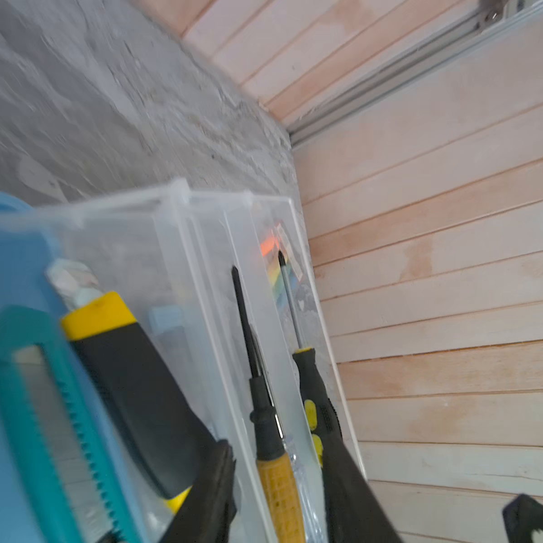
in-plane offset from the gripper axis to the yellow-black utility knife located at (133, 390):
6.9 cm left, 2.4 cm down
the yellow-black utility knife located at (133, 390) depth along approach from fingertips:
5.0 cm
